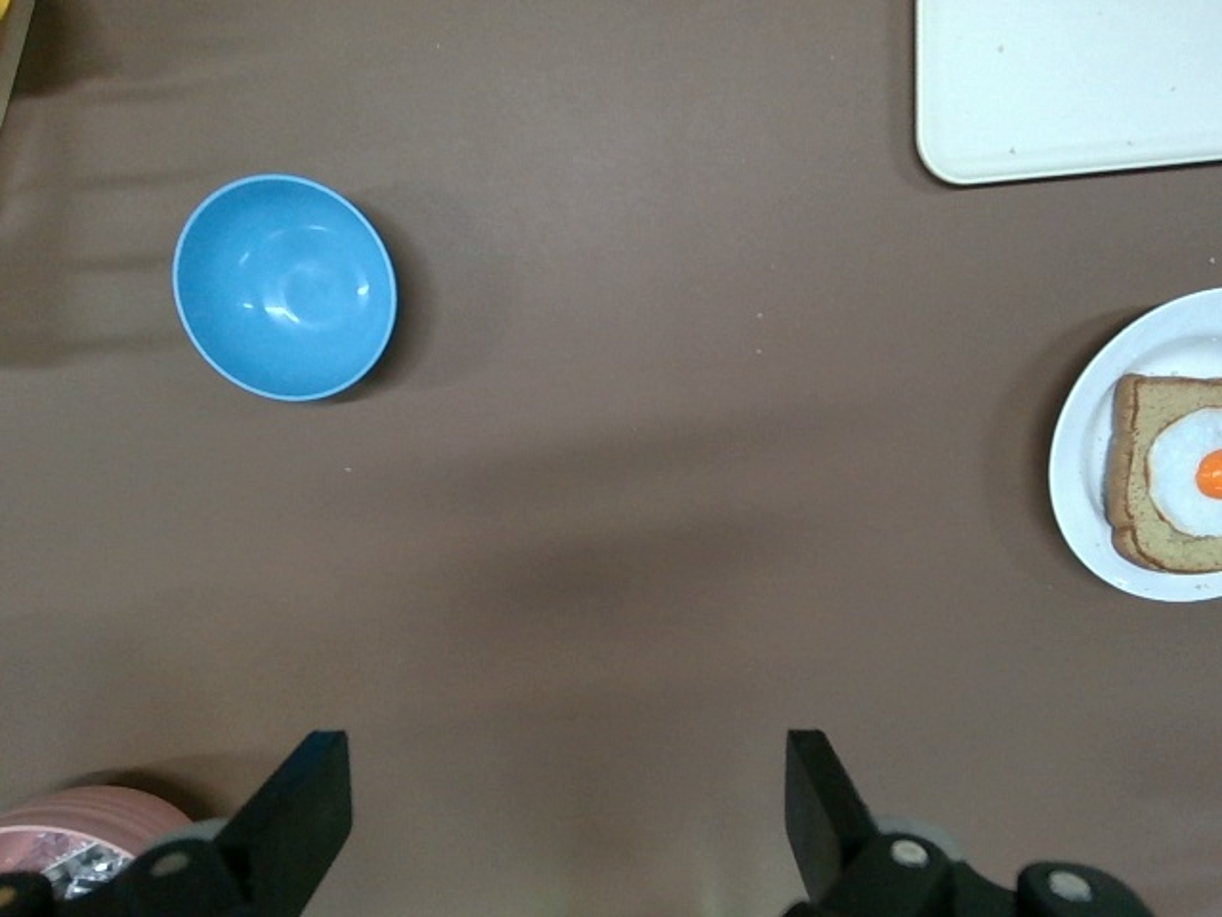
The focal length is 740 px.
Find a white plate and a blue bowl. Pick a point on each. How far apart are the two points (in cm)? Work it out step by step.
White plate: pixel (1173, 339), depth ≈ 49.3 cm
Blue bowl: pixel (281, 268), depth ≈ 48.5 cm
Gap across the image ≈ 59.7 cm
Depth gap = 49.3 - 48.5 = 0.8 cm
Straight-line distance = sqrt(gap across the image^2 + depth gap^2) = sqrt(59.7^2 + 0.8^2) = 59.7 cm
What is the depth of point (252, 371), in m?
0.481
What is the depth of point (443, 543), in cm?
54.0
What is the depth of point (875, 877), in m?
0.099
